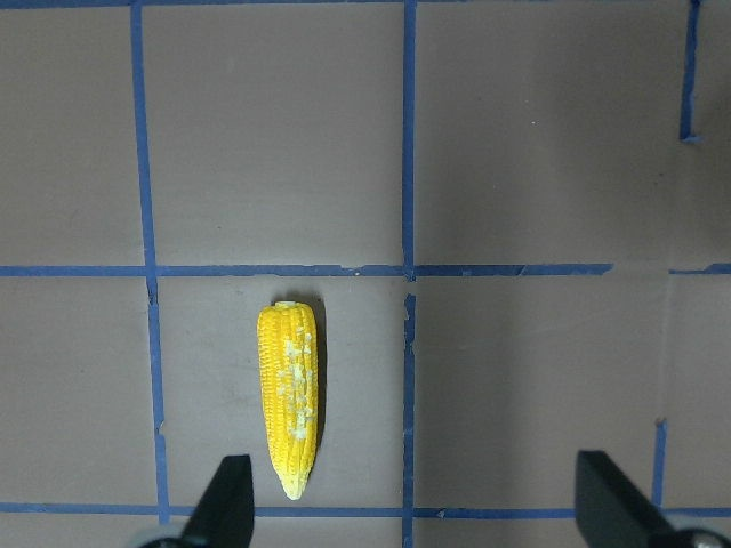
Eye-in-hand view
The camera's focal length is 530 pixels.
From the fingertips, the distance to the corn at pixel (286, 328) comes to 301 millimeters.
